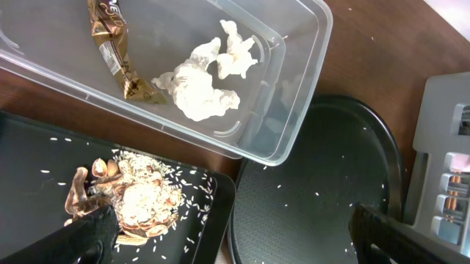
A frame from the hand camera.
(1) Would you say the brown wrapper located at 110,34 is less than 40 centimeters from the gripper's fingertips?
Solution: yes
